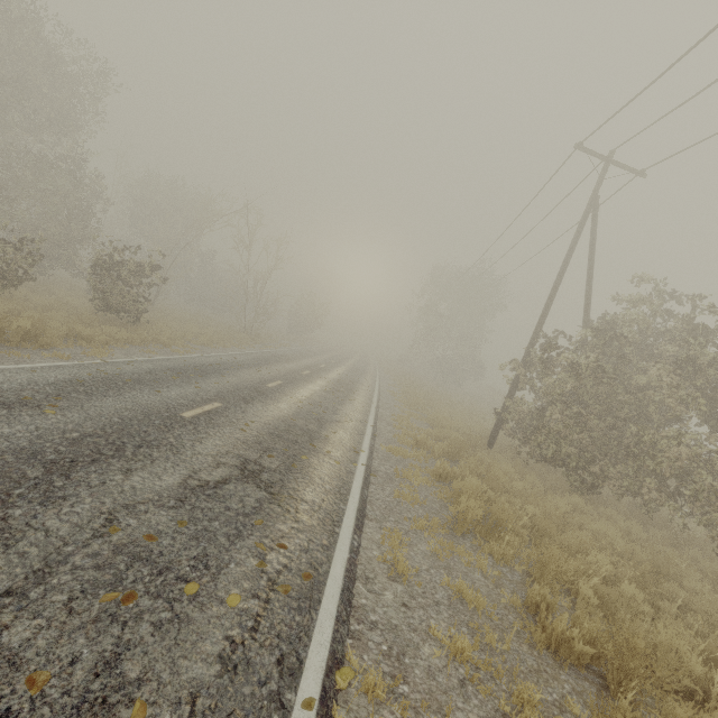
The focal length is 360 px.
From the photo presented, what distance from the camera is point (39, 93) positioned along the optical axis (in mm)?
18047

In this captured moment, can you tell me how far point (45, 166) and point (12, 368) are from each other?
686 inches

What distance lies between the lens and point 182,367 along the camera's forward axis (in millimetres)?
11156

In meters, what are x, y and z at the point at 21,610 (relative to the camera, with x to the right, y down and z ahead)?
(-2.38, 1.78, 2.54)

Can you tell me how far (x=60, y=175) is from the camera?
2045 cm

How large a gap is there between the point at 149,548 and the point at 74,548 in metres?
0.60

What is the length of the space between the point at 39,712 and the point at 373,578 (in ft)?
10.4

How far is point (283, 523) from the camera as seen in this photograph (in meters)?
4.66

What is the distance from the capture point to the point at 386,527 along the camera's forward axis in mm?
5781

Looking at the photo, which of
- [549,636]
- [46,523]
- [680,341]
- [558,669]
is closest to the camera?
[46,523]

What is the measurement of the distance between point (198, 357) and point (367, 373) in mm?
15712

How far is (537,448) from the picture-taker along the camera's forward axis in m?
11.6

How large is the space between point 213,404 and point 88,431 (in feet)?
10.1

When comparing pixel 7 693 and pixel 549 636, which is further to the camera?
pixel 549 636

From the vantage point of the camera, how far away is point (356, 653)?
10.8 feet

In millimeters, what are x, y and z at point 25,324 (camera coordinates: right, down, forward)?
(-8411, -862, 9047)

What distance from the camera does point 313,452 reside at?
747cm

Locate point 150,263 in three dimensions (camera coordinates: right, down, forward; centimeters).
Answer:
(-895, -413, 1545)

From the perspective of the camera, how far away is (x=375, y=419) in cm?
1296

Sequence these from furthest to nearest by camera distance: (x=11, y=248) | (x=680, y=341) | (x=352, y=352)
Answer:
(x=352, y=352) → (x=11, y=248) → (x=680, y=341)

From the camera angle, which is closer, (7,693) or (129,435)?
(7,693)

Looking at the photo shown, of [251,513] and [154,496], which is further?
[251,513]

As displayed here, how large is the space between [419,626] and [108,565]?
316cm
